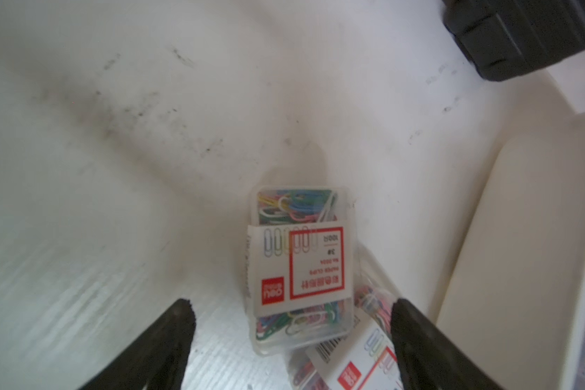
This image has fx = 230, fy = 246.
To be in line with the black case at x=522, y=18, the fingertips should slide 14.3 centimetres right.
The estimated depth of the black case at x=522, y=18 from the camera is 14.6 centimetres.
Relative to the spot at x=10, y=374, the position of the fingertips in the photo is higher.
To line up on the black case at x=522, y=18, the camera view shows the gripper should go up.
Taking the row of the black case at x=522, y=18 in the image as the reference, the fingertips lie below it.
